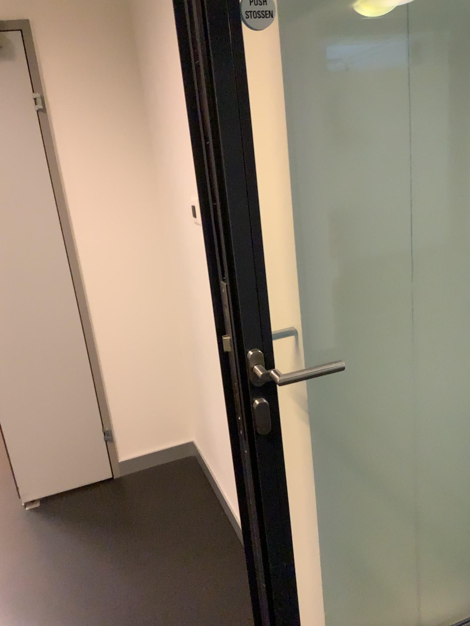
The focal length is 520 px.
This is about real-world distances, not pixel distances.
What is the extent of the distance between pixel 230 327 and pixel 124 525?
1.60 m

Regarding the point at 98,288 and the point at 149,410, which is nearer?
the point at 98,288

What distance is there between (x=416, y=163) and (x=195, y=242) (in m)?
1.04

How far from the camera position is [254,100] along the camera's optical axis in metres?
1.08

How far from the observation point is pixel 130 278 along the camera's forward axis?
2.41 metres

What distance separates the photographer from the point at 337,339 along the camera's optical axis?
116cm

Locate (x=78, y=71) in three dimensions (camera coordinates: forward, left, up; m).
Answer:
(2.12, 0.63, 0.96)

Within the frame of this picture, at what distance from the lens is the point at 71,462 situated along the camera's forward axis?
249 centimetres

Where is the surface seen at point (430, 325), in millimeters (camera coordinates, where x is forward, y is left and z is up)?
(1228, -463, -45)

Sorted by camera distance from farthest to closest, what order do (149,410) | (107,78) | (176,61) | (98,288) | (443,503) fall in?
(149,410)
(98,288)
(107,78)
(176,61)
(443,503)

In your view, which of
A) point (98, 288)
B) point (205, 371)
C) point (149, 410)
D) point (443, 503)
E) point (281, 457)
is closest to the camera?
point (281, 457)

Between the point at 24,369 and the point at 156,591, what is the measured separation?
109cm

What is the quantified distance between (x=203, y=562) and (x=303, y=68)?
5.61ft

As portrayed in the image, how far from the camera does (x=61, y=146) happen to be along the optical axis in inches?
85.0

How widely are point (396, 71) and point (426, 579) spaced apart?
1300 mm

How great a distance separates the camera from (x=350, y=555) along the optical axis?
1.31 m

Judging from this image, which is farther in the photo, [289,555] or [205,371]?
[205,371]

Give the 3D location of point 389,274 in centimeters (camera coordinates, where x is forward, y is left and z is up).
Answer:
(116, -35, 7)

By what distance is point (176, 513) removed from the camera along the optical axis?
224cm

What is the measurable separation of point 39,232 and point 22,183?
21 centimetres

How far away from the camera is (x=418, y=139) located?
3.63 feet

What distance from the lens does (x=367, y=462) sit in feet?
4.15

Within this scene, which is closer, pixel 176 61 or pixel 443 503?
pixel 443 503
